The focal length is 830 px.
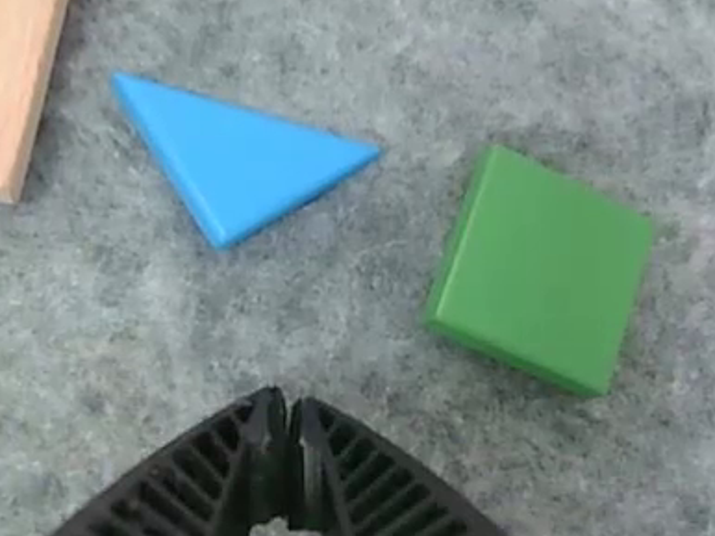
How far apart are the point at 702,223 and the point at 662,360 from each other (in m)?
0.031

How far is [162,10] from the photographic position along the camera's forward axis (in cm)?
15.5

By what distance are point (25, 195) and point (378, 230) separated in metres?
0.063

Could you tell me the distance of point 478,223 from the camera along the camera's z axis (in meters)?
0.151

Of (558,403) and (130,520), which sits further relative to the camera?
(558,403)

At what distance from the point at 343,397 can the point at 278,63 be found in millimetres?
64

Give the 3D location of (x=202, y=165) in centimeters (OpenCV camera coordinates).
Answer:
(-2.6, -1.7, 14.2)

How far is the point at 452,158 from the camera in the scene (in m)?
0.163

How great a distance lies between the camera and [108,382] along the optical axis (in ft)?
0.459

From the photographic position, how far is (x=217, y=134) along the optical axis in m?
0.144

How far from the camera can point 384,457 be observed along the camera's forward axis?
0.115m

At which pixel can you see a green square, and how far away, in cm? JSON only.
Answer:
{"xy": [541, 266], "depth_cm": 15.2}

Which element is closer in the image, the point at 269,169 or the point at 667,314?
the point at 269,169

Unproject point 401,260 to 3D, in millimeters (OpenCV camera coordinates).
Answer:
(8, -1, 156)

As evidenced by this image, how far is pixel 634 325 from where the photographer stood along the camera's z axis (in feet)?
0.543

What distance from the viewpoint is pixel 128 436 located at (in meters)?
0.139

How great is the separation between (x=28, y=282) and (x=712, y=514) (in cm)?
13.3

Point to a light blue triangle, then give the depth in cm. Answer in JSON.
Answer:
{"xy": [238, 164], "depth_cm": 14.4}

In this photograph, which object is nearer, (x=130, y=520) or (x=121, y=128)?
(x=130, y=520)
